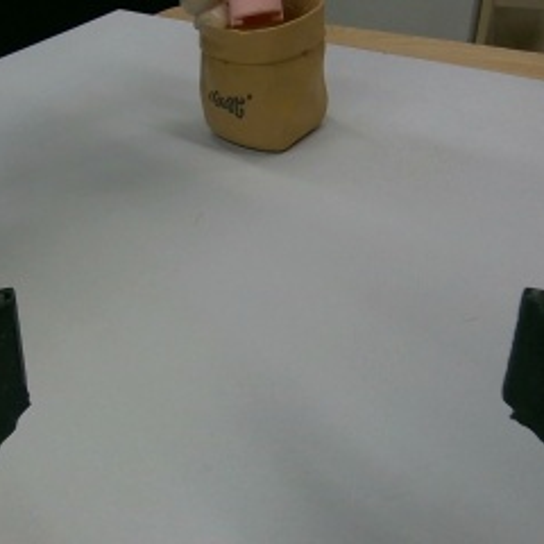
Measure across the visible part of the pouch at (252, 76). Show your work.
Actual span ≈ 7.4 cm
Edges: (203, 78), (323, 74)
Apparent span = sqrt((323 - 203)^2 + (78 - 74)^2) = 120 px
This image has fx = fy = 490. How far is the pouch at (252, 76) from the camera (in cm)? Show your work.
Distance = focal length * actual span / apparent span = 490 * 7.4 / 120 = 30.2 cm
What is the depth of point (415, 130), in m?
0.311
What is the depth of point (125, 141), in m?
0.369
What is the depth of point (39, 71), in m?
0.532
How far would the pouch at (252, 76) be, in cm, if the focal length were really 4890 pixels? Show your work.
Distance = focal length * actual span / apparent span = 4890 * 7.4 / 120 = 301.6 cm
